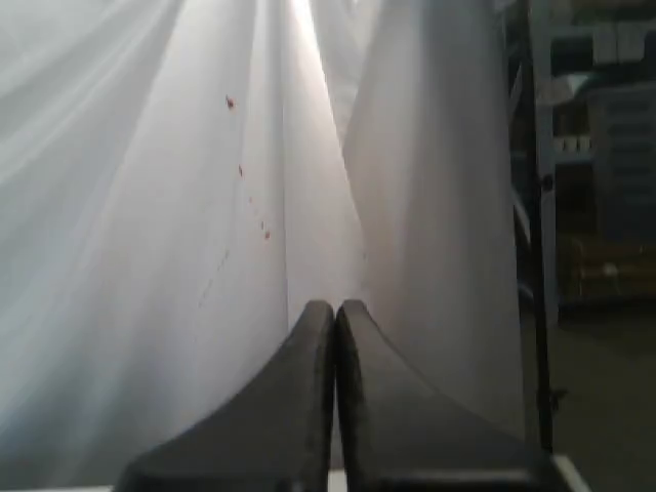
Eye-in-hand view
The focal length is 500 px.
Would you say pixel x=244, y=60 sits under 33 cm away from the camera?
no
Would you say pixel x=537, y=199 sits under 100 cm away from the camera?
yes
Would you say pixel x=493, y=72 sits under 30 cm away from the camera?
no
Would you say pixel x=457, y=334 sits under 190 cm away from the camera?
yes
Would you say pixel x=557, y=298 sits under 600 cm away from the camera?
yes
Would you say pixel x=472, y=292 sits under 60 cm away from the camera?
no
